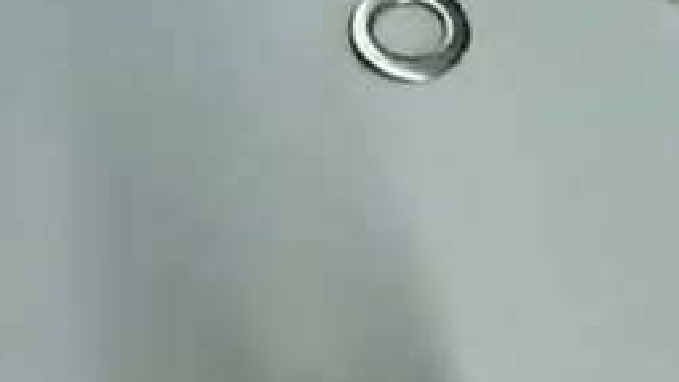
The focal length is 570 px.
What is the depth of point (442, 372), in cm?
13.0
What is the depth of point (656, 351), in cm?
12.8
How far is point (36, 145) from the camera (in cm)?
15.7
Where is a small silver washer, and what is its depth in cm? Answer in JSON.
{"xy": [426, 65], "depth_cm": 15.6}
